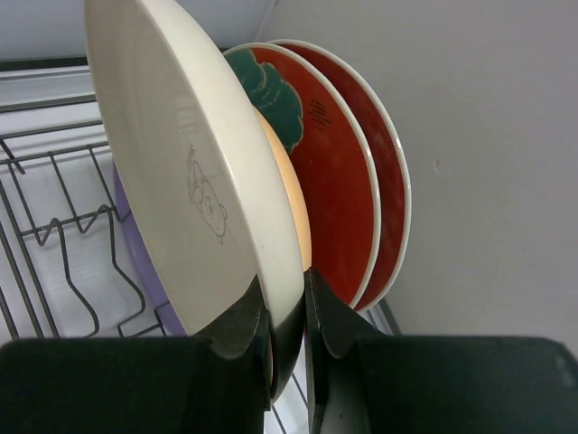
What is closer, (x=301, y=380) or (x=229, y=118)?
(x=229, y=118)

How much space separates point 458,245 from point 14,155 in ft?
1.37

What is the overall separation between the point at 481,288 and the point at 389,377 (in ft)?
1.21

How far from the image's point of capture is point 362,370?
0.04 meters

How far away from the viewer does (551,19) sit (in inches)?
9.41

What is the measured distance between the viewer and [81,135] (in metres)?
0.33

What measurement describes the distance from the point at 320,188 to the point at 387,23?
0.21 m

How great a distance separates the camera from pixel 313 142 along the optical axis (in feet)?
0.74

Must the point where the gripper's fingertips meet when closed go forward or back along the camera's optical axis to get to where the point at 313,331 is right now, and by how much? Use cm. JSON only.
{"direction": "back", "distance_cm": 6.6}

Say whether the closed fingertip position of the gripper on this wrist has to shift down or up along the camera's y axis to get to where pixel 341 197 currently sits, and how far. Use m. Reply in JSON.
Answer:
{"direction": "up", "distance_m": 0.036}

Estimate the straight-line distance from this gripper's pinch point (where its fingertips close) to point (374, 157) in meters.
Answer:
0.09

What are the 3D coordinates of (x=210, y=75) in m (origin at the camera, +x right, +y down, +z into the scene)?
(-0.023, -0.039, 0.096)

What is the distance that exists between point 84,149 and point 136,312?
6.29 inches

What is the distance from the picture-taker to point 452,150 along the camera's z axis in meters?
0.33

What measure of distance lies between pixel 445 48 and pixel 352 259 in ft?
0.69

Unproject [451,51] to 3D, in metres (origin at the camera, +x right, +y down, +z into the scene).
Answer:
(0.131, -0.143, 0.296)

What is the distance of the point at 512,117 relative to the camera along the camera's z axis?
0.912 ft

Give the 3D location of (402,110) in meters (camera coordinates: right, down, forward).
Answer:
(0.106, -0.110, 0.352)

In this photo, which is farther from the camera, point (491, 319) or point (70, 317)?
point (491, 319)

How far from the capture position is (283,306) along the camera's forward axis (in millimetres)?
104

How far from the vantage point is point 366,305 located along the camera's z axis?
239mm

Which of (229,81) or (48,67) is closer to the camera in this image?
(229,81)

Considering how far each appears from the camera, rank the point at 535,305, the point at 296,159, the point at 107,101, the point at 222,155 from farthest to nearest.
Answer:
the point at 535,305, the point at 296,159, the point at 107,101, the point at 222,155

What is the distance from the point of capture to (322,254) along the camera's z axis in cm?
23.1

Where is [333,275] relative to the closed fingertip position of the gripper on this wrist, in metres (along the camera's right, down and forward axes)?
(0.027, 0.012, 0.076)

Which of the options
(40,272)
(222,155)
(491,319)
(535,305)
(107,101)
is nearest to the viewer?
(222,155)

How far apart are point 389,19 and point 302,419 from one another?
393 mm
